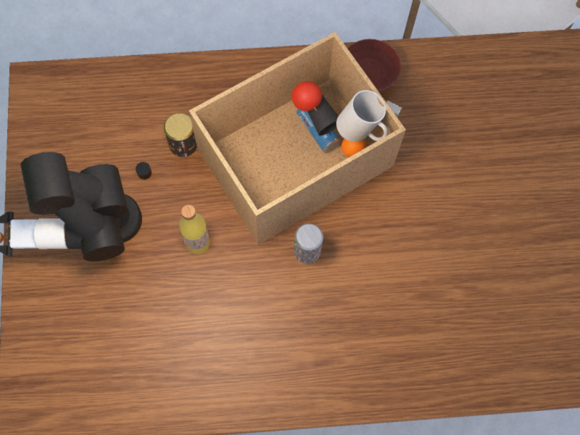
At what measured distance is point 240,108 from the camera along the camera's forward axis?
2.070 m

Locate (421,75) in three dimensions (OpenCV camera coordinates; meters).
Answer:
(0.347, -0.374, 2.235)

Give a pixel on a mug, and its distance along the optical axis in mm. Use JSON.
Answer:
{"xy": [367, 112], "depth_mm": 2038}

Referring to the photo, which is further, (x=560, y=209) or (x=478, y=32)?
(x=478, y=32)

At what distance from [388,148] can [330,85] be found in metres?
0.312

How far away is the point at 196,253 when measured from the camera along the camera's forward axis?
6.766 feet

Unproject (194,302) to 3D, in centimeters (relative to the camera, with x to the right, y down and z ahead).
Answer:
(-22.8, 20.4, 203.0)

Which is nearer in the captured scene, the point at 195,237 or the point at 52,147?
the point at 195,237

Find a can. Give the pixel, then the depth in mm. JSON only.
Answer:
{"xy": [308, 243], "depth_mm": 1954}

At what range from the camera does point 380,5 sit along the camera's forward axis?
3.364 meters

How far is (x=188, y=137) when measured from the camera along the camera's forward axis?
2053 mm

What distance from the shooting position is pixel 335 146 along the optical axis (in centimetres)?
214.0

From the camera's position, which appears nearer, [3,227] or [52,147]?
[52,147]

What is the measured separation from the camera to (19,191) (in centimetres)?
211.4

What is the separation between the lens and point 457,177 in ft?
7.030

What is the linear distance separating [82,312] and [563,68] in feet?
4.553

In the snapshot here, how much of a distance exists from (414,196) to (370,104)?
0.275 meters

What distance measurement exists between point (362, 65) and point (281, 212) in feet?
1.722

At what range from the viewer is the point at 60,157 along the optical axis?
1.779 m
